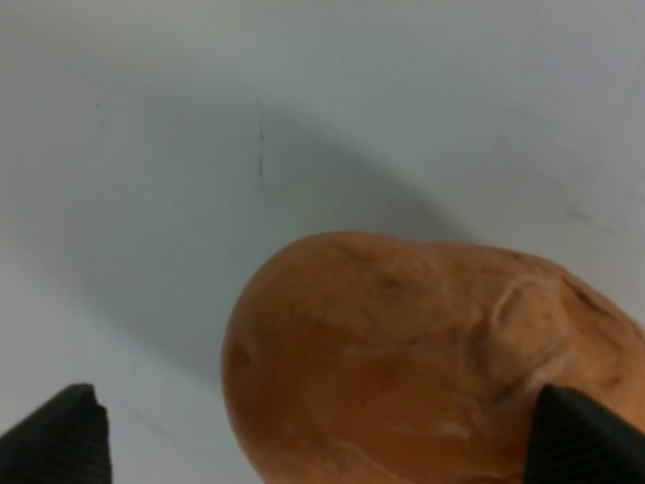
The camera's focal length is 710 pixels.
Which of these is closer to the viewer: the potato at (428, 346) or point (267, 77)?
The potato at (428, 346)
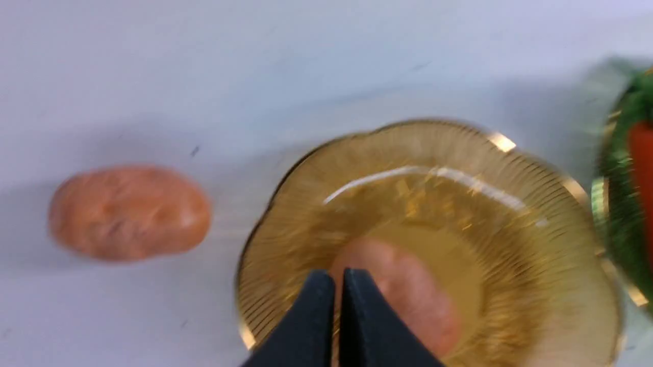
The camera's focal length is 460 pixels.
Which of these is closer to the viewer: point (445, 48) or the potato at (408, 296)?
The potato at (408, 296)
